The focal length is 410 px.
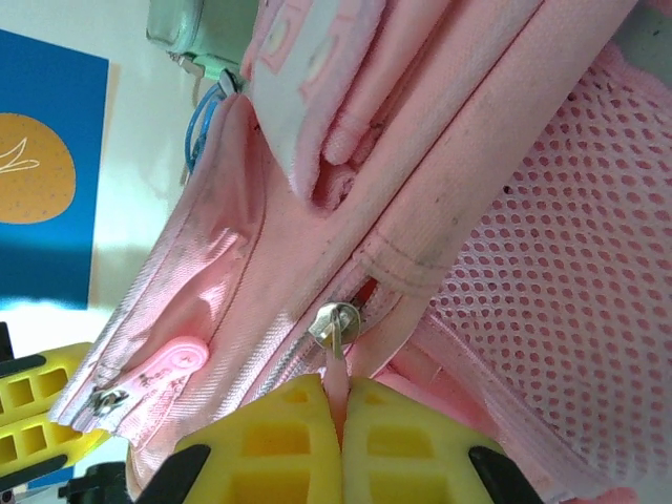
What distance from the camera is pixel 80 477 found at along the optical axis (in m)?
0.492

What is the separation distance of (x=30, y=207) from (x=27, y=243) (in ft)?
0.187

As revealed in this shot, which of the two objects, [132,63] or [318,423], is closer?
[318,423]

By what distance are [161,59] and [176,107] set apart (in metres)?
0.075

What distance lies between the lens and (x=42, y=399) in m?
0.183

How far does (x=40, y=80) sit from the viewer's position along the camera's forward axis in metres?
0.588

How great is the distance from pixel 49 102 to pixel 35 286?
0.289m

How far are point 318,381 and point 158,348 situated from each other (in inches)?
2.94

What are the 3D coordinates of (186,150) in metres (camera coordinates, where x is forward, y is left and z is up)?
(0.639, 0.229, 0.158)

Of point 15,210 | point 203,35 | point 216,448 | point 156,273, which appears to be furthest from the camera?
point 15,210

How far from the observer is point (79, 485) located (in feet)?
1.553

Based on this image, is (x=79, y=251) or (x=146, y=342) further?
(x=79, y=251)

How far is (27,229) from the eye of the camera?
632mm

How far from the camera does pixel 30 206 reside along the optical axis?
2.055 feet

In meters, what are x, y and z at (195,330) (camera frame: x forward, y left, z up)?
(0.134, 0.045, -0.025)

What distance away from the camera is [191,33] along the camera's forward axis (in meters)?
0.373

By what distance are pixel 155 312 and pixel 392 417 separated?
0.287 feet

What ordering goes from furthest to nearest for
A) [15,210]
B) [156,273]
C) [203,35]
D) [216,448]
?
[15,210], [203,35], [156,273], [216,448]

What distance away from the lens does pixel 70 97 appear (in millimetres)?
612

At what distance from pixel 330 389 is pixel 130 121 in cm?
70.9

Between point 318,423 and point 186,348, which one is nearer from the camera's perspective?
point 318,423

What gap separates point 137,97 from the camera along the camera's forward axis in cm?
65.5

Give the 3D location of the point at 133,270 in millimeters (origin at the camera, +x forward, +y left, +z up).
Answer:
(731, 356, -33)
